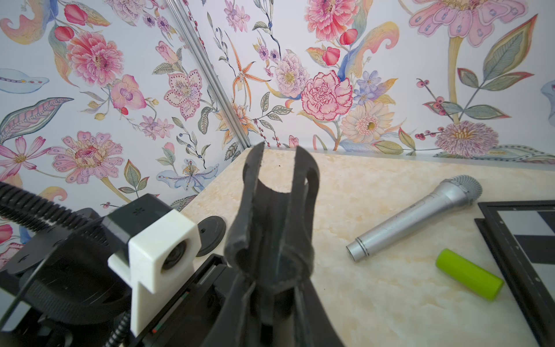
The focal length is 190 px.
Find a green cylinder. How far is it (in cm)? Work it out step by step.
Pixel: (480, 281)
Edges: (463, 284), (474, 264)
Apparent span = √((474 - 463)² + (284 - 264)²) = 23 px
Physical span ≈ 2.8 cm
Depth = focal length × physical span / apparent span = 190 × 2.8 / 23 = 23.1 cm
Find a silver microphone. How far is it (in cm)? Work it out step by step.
Pixel: (457, 192)
Edges: (347, 248), (478, 182)
Apparent span = √((478 - 347)² + (248 - 182)²) = 147 px
Physical span ≈ 23.0 cm
Depth = focal length × physical span / apparent span = 190 × 23.0 / 147 = 29.7 cm
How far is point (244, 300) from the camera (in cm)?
7.1
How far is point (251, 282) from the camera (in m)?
0.07
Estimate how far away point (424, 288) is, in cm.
27.6
